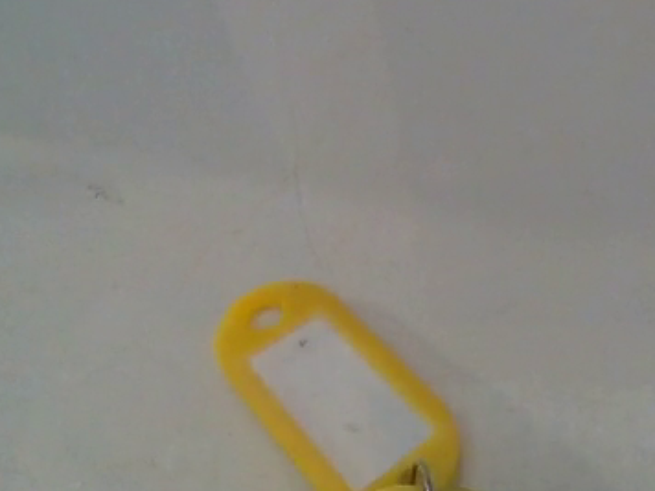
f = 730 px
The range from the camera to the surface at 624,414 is 0.100 meters.
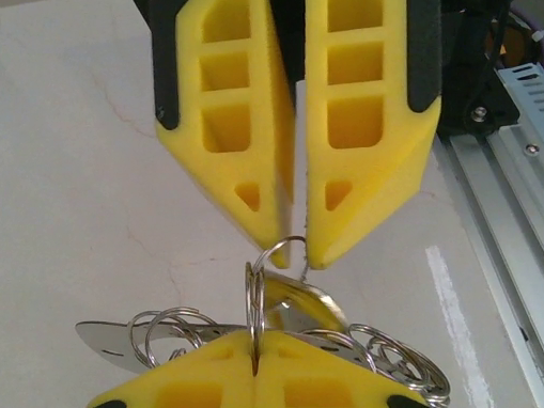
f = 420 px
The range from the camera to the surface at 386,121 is 0.081 meters.
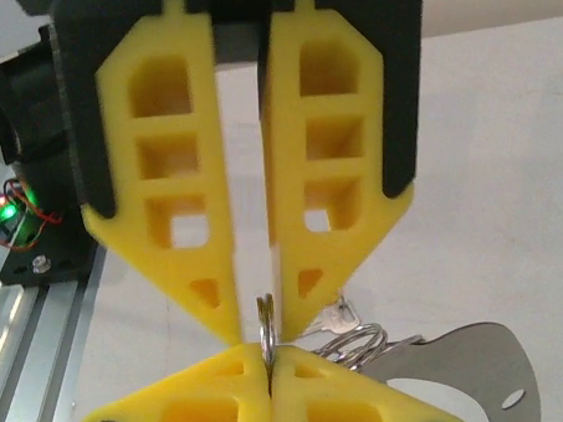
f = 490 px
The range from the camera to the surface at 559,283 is 0.313 meters.
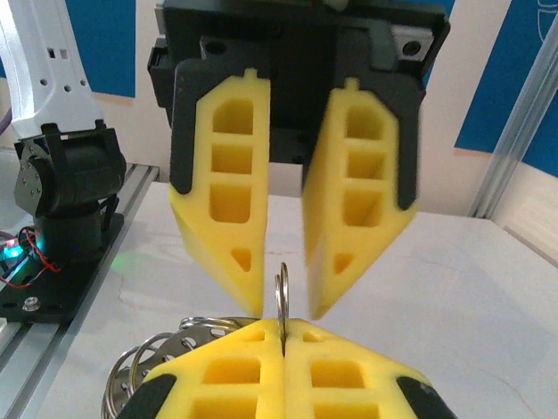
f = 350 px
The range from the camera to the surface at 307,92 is 0.127 meters.
